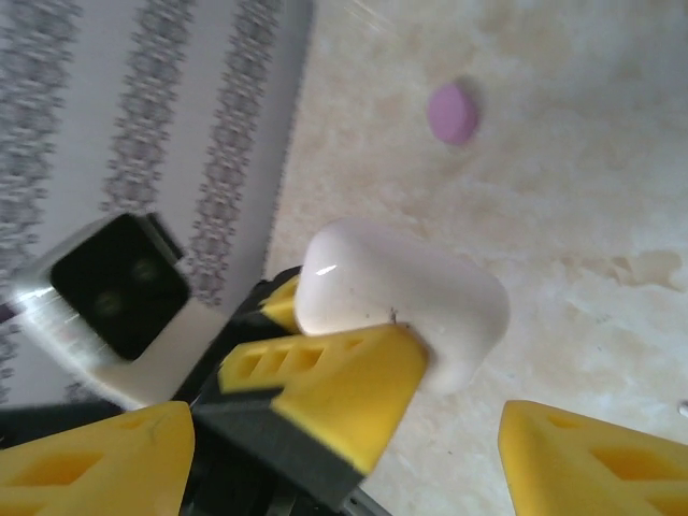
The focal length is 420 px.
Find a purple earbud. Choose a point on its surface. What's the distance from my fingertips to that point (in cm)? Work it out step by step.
Where the fingertips would meet: pixel (347, 422), depth ≈ 9.3 cm
Purple earbud: pixel (452, 113), depth ≈ 40.1 cm
Ahead = object depth − fingertip depth = 40.1 − 9.3 = 30.8 cm
Right of the fingertips ≈ 10.2 cm
Down from the fingertips ≈ -17.7 cm
Total distance = √(ahead² + right² + down²) = √(30.8² + 10.2² + (-17.7)²) = 37.0 cm
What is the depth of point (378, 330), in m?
0.115
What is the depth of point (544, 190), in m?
0.347
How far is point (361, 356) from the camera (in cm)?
11.0
